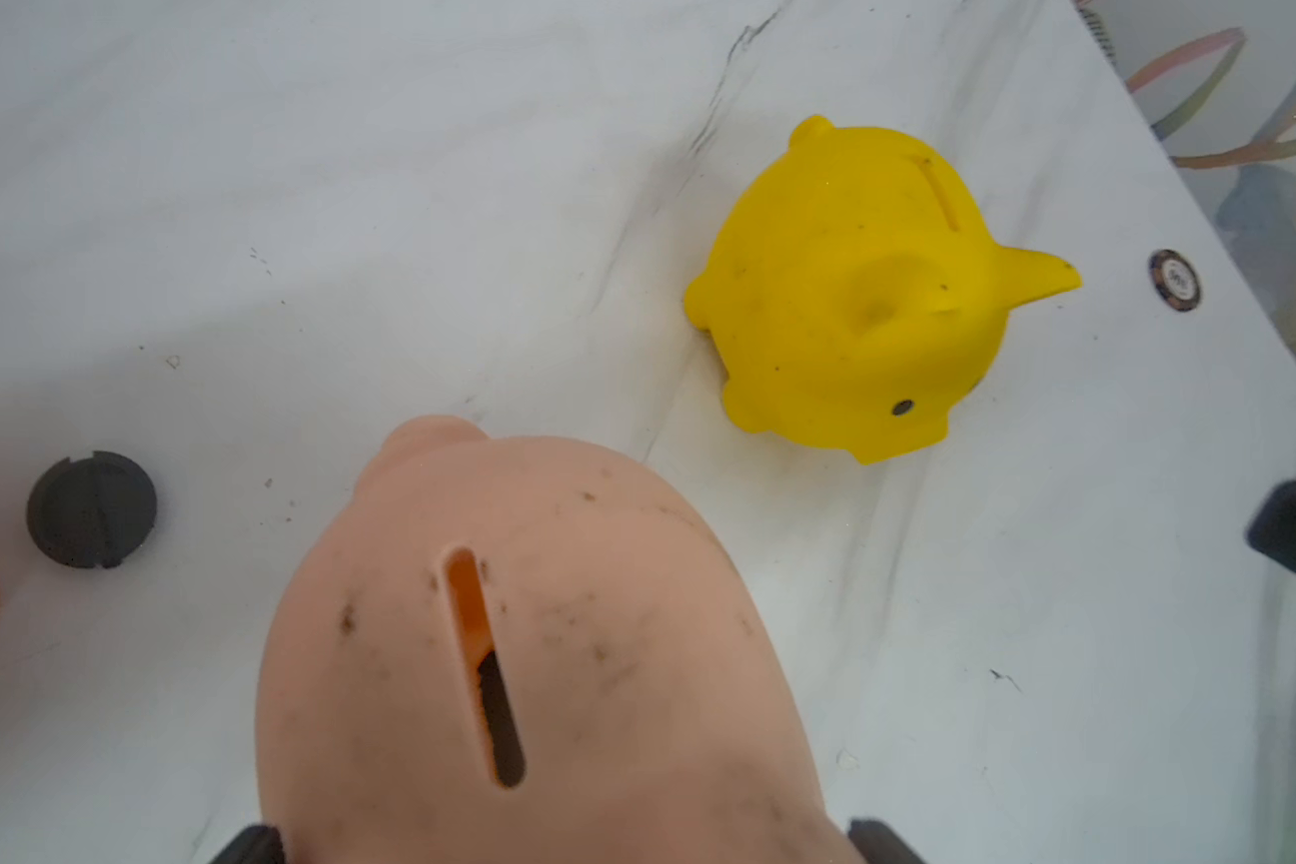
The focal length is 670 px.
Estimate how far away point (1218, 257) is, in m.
0.45
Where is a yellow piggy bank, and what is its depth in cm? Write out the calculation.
Position in the image: (855, 289)
Edge pixels: (736, 205), (963, 395)
Span in the image = √((963 − 736)² + (395 − 205)²) = 296 px
Actual span ≈ 10.4 cm
Depth = focal length × actual span ÷ span in the image = 670 × 10.4 ÷ 296 = 23.5 cm
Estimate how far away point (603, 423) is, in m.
0.28
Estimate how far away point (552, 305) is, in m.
0.29
